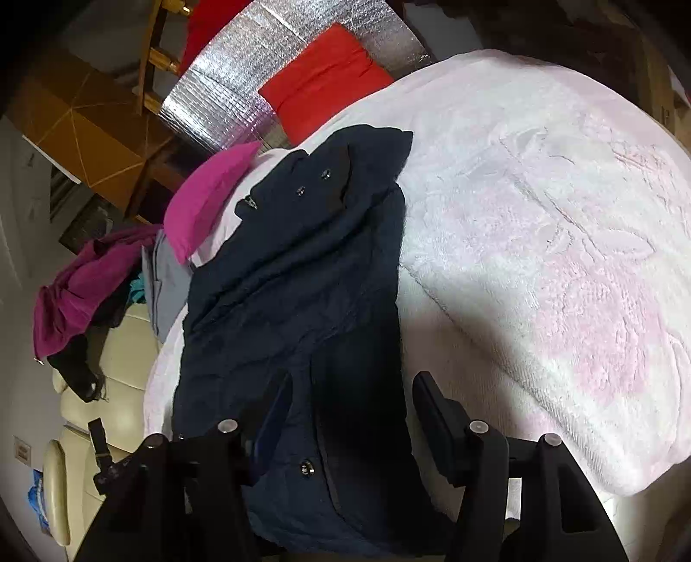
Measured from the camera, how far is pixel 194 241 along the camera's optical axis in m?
0.639

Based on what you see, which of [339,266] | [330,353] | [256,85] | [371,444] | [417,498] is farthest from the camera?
[256,85]

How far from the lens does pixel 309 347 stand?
207 millimetres

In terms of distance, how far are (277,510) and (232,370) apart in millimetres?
163

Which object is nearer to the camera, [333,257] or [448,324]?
[448,324]

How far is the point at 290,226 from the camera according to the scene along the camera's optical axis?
10.55 inches

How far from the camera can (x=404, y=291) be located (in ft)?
0.624

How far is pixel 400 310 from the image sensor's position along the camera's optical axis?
0.187 m

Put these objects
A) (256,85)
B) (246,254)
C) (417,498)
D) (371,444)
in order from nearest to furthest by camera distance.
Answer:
(417,498) < (371,444) < (246,254) < (256,85)

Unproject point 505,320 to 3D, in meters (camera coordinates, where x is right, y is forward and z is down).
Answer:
(0.092, 0.136, 0.011)

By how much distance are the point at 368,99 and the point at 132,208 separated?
1134mm

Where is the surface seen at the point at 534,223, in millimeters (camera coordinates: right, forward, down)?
(130, 146, -55)

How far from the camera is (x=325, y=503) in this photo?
144 mm

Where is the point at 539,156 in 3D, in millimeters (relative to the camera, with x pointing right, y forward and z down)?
(167, 160, -128)

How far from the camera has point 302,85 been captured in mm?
650

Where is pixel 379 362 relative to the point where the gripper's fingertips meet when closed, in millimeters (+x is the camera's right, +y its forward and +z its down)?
(18, 38, 2)

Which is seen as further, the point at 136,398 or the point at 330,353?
the point at 136,398

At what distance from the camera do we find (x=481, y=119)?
229 mm

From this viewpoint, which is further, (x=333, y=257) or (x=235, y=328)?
(x=235, y=328)

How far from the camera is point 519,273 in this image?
0.464 feet

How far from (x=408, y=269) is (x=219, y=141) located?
3.830 feet

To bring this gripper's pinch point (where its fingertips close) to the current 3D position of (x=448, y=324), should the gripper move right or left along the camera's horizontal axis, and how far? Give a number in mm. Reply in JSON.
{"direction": "right", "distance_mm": 62}

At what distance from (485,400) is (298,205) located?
0.260m

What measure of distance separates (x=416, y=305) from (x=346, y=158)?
0.193 metres

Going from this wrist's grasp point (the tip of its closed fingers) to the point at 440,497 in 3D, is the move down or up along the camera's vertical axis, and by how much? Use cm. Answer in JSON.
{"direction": "down", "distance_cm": 7.5}

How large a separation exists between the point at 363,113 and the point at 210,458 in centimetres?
62.1

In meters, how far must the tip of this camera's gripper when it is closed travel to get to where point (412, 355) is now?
0.056
